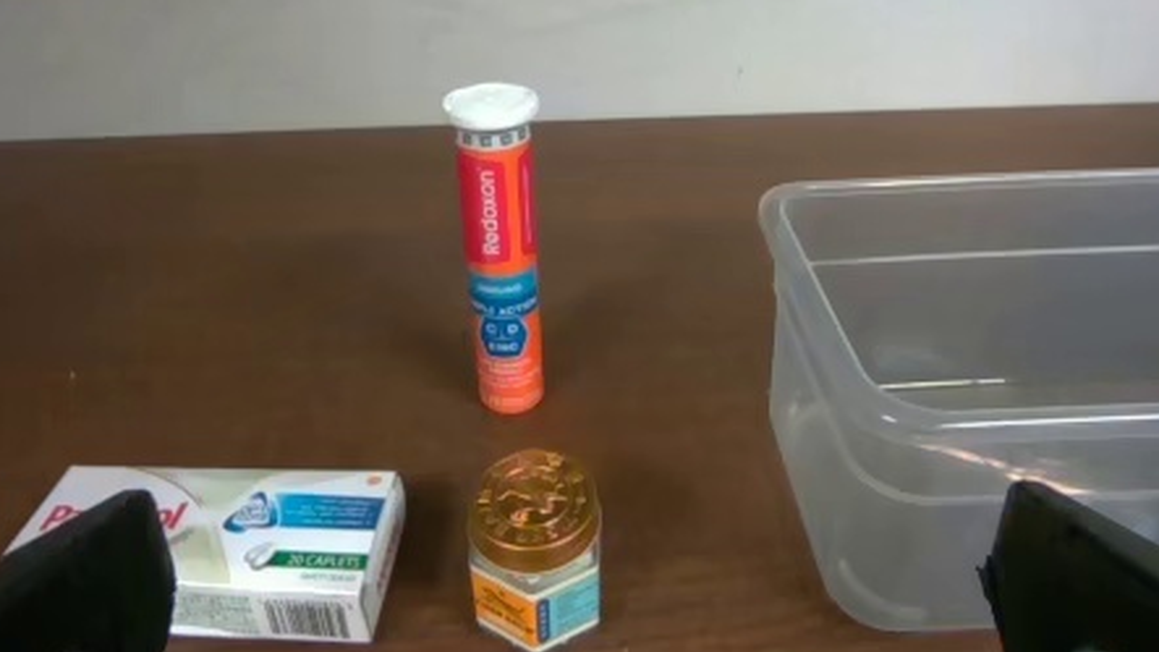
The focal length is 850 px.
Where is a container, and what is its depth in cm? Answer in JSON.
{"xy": [1128, 336], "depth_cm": 35.4}
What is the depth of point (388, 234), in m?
0.488
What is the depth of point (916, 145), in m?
0.581
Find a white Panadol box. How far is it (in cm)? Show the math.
Position in the image: (281, 535)
Opposite edges: (205, 635), (209, 470)
Size in the image = √((209 − 205)² + (635 − 470)²) = 165 px
True size ≈ 5.3 cm
Distance = focal length × true size / size in the image = 850 × 5.3 / 165 = 27.3 cm
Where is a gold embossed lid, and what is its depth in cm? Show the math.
Position in the image: (537, 519)
Opposite edges: (472, 511), (597, 511)
Size in the image = 597 − 472 = 125 px
True size ≈ 3.7 cm
Distance = focal length × true size / size in the image = 850 × 3.7 / 125 = 25.2 cm
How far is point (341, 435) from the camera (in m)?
0.345
